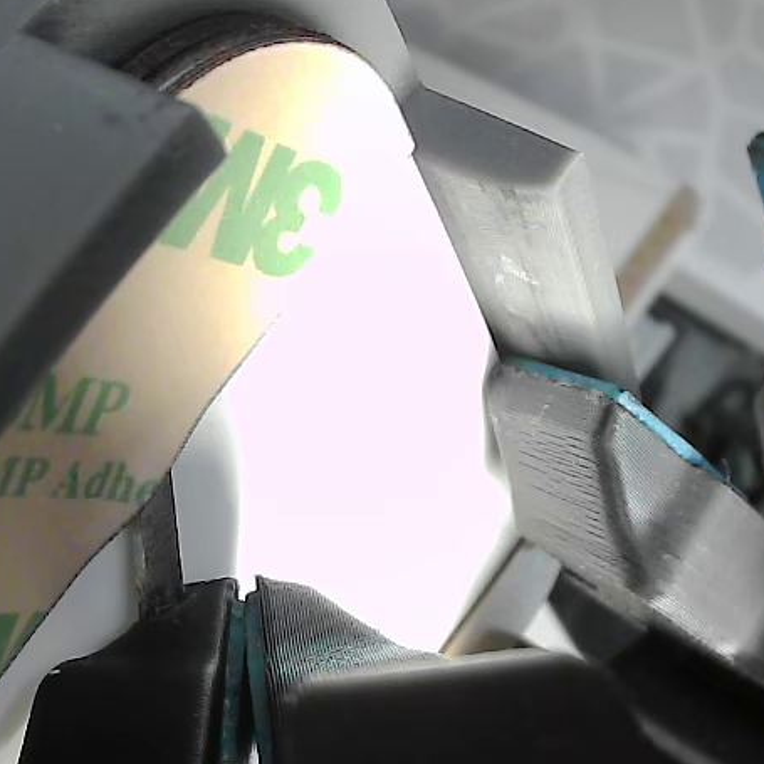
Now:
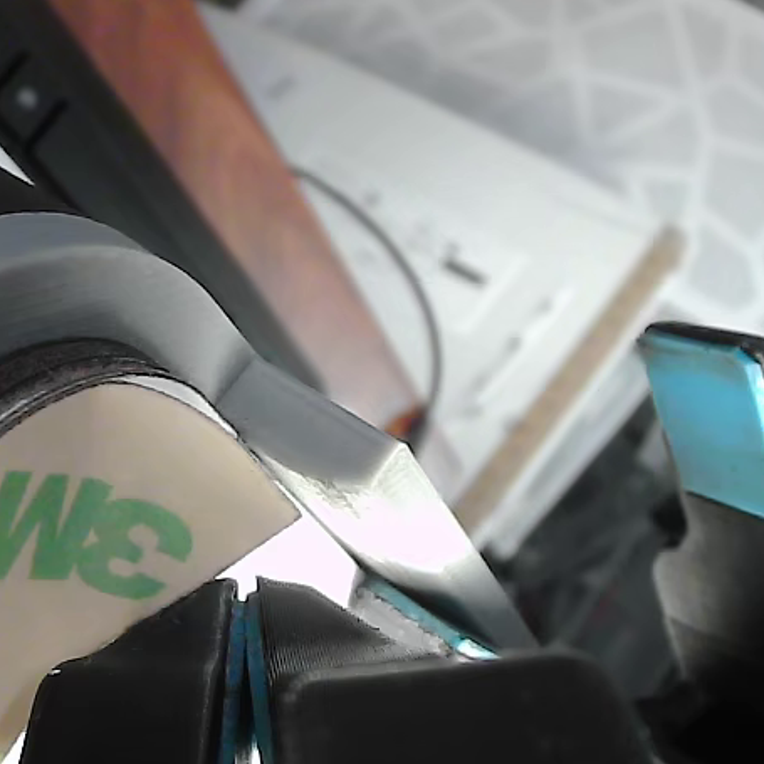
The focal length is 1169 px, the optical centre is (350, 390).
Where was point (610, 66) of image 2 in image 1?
[623, 33]
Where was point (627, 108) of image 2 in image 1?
[640, 75]
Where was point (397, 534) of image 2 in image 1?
[563, 265]
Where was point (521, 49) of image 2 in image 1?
[534, 16]
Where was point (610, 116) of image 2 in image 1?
[623, 83]
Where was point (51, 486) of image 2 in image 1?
[246, 145]
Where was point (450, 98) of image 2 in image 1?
[464, 63]
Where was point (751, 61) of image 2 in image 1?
[762, 30]
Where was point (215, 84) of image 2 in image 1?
hidden
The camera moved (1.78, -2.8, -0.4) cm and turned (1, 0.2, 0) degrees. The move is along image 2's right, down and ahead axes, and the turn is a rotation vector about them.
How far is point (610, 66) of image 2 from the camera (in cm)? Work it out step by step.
Match in image 1: (623, 33)
Lens distortion: too large to triangulate
Estimated depth ≈ 203.8 cm
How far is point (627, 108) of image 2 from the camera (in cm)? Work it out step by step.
Match in image 1: (640, 75)
Lens distortion: too large to triangulate
Estimated depth ≈ 201.9 cm
